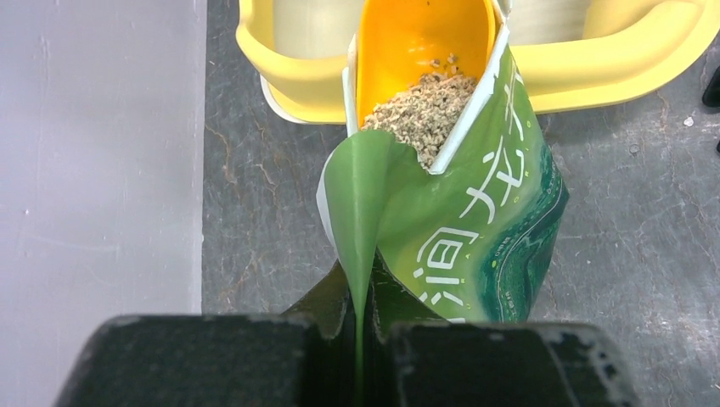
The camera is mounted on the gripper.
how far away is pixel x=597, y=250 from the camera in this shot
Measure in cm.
~31.9 cm
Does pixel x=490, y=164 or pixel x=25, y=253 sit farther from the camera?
pixel x=25, y=253
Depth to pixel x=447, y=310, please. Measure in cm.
~19.1 cm
